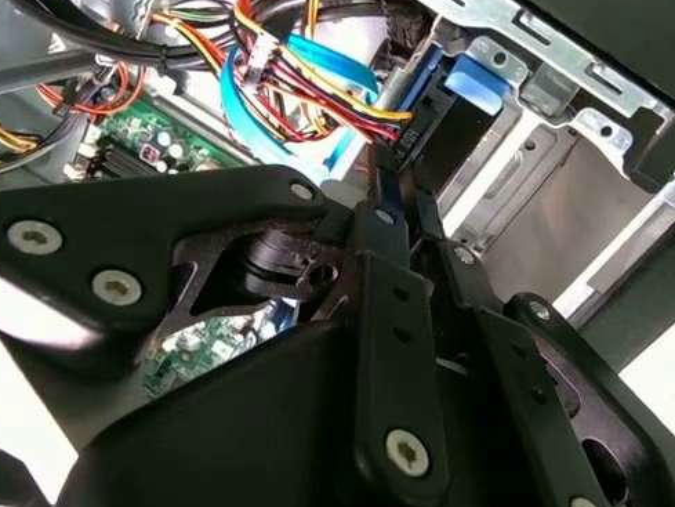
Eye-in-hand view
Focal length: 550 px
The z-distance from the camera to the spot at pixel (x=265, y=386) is 7.6 centimeters.
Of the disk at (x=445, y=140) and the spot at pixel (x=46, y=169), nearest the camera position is the disk at (x=445, y=140).
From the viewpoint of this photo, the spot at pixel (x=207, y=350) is 40.3 centimeters away.
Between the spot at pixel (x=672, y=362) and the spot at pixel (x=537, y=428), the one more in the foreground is the spot at pixel (x=537, y=428).
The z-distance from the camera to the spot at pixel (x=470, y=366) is 9.8 centimeters.
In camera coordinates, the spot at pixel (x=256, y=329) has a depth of 38.1 centimeters.
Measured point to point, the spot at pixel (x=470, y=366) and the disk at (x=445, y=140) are 8.6 centimeters apart.
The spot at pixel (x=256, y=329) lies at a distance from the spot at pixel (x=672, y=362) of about 27.9 centimeters.
